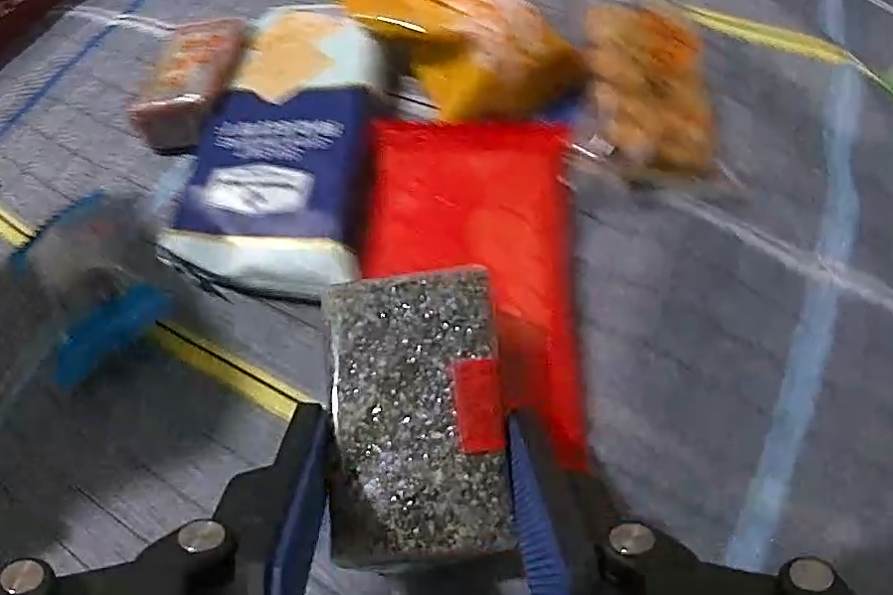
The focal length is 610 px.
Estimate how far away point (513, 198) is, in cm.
16.9
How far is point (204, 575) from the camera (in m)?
0.069
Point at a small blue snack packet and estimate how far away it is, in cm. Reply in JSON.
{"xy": [267, 206], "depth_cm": 16.9}
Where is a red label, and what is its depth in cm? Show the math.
Position in the image: (477, 394)
Edges: (474, 359), (482, 452)
Size in the image = √((482 - 474)² + (452 - 359)²) = 93 px
Real size ≈ 1.7 cm
Depth = focal length · real size / size in the image = 610 · 1.7 / 93 = 11.2 cm
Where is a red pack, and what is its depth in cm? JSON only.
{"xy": [461, 193], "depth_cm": 17.1}
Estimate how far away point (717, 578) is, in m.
0.068
